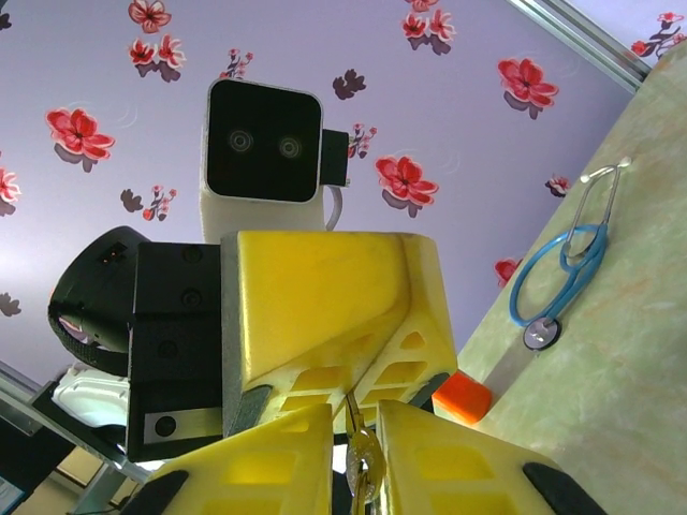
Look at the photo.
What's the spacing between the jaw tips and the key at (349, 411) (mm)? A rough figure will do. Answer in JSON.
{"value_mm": 4}
